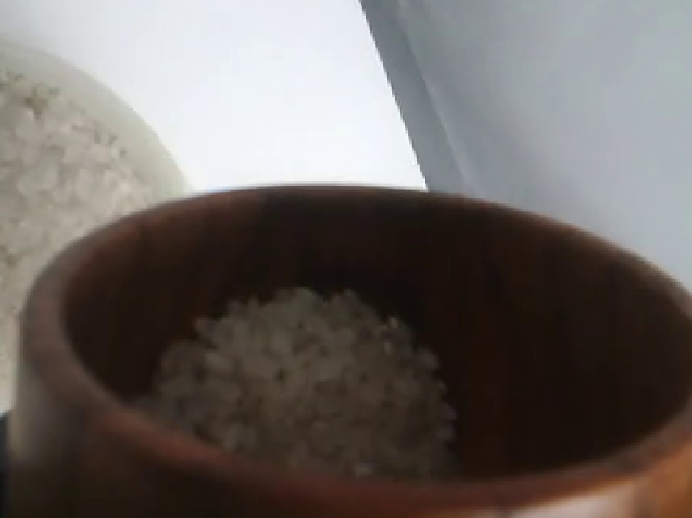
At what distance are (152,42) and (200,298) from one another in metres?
0.193

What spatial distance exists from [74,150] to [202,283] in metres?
0.102

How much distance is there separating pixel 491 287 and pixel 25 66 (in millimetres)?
142

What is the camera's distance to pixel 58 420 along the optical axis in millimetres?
67

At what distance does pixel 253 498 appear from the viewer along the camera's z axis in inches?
2.25

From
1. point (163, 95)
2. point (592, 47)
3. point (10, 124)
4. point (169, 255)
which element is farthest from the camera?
point (592, 47)

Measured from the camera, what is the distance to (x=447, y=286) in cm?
12.2

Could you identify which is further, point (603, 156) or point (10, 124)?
point (603, 156)

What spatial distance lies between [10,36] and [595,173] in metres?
0.264

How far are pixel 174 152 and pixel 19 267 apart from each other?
0.351 feet

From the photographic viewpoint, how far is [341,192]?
12.0cm

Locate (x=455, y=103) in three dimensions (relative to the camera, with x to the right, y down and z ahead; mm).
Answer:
(59, -84, 417)

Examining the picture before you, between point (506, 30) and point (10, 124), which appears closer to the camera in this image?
point (10, 124)

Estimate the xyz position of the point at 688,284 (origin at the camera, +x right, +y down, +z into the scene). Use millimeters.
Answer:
(158, 12, 362)

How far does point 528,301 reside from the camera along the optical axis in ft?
0.381

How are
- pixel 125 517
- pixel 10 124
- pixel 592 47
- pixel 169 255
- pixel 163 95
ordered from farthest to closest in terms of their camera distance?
pixel 592 47
pixel 163 95
pixel 10 124
pixel 169 255
pixel 125 517

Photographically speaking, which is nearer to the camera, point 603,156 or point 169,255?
point 169,255

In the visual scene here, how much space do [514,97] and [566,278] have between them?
0.974 feet

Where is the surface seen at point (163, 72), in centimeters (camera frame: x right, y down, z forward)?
(-6.7, -6.8, 28.1)

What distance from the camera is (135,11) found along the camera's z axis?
0.276 meters

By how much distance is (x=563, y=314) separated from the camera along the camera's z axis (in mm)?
112

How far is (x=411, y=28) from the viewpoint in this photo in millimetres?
414

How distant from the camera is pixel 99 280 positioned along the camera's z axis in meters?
0.095
